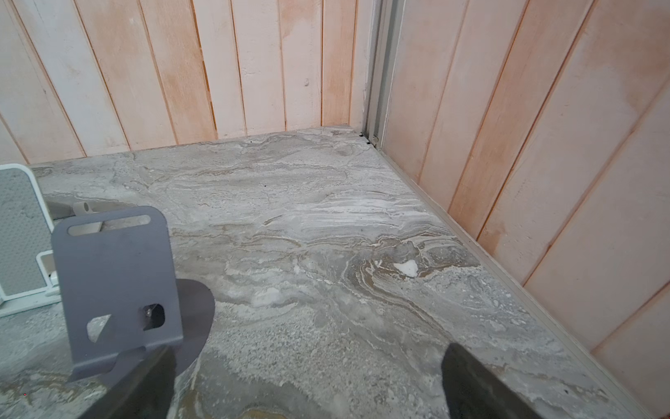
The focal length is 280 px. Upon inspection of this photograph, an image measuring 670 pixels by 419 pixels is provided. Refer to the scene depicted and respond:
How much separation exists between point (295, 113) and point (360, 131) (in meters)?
0.133

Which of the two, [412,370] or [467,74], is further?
[467,74]

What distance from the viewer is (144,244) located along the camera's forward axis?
15.1 cm

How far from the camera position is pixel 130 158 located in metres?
0.383

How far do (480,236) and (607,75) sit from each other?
18.8cm

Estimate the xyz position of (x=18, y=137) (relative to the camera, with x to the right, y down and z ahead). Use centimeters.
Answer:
(-46.0, -9.7, 35.2)

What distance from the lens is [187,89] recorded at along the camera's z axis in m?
0.400

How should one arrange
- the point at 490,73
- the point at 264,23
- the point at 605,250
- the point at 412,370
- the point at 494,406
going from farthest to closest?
1. the point at 264,23
2. the point at 490,73
3. the point at 605,250
4. the point at 412,370
5. the point at 494,406

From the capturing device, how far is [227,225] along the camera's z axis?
29.3 centimetres

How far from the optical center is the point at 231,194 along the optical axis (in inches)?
13.11

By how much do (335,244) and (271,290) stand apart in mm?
79

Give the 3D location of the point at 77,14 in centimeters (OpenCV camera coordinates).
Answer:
(-32.7, -23.3, 31.3)

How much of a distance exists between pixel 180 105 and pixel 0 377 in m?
0.355

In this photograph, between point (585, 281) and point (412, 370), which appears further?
point (585, 281)

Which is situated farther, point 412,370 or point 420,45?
point 420,45

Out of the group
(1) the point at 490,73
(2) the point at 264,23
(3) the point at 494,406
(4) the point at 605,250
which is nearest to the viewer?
(3) the point at 494,406

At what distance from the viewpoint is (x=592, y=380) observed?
0.673ft

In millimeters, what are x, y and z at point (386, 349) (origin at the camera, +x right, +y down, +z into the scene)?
(36, 95, 208)

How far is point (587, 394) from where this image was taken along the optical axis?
0.650ft

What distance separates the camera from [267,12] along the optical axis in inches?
15.26

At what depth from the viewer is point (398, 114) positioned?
475mm

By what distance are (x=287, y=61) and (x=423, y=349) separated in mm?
412

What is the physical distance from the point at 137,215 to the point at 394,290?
201 millimetres
